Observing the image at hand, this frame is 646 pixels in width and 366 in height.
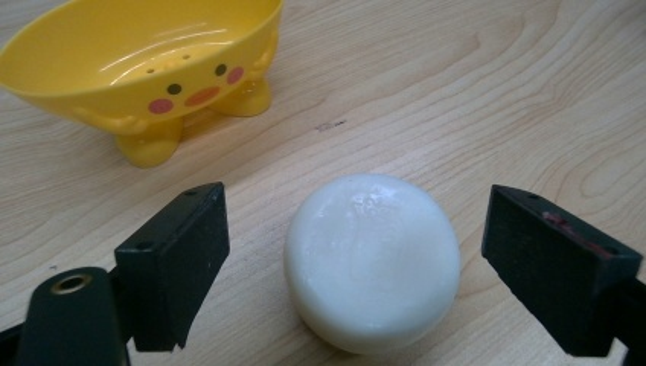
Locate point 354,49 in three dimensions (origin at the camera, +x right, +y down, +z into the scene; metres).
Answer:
(0.022, -0.093, 0.230)

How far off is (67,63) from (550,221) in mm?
202

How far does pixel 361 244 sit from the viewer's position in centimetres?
11.6

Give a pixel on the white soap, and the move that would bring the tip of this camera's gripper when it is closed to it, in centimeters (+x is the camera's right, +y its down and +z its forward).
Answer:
[374, 258], offset (0.8, 1.8, 0.0)

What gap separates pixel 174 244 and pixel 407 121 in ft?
0.527

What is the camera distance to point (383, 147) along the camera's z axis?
0.610ft

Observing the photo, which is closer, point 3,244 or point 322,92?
point 3,244

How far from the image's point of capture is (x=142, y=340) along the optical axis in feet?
0.216

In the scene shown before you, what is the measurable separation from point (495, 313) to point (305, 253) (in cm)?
9.0

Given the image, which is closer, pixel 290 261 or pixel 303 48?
pixel 290 261

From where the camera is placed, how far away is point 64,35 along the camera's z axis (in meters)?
0.155

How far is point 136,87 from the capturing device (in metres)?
0.128

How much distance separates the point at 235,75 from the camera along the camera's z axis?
0.153 m

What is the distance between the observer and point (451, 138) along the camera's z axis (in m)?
0.192

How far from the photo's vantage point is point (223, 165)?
0.575ft

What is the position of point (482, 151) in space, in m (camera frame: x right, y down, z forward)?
(0.090, -0.018, 0.187)

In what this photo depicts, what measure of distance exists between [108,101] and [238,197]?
6.8cm

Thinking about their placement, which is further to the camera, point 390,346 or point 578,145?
point 578,145
